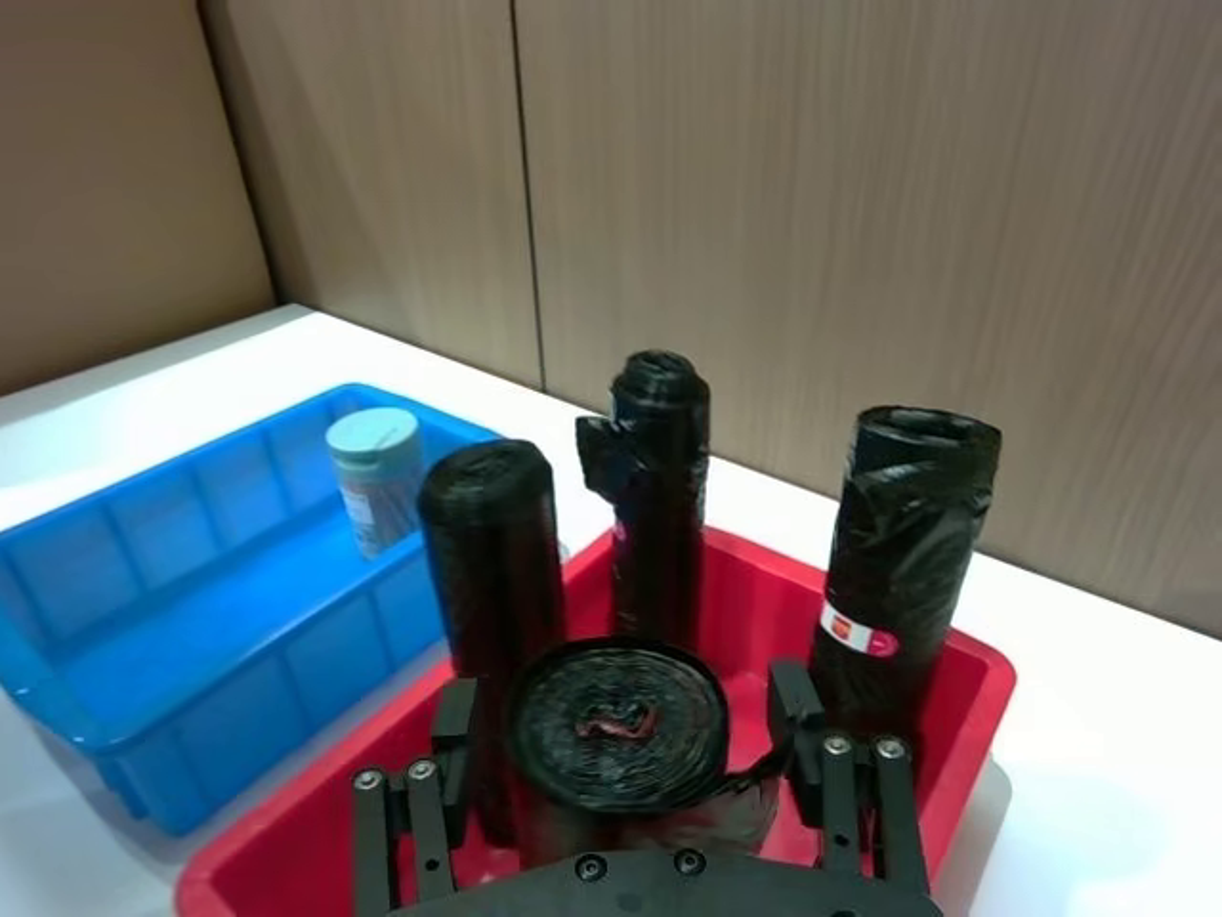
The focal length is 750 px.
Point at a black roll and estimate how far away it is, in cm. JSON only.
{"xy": [923, 467], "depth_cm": 22.9}
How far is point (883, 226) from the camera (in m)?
0.40
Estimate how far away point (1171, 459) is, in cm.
36.0
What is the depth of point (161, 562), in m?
0.41
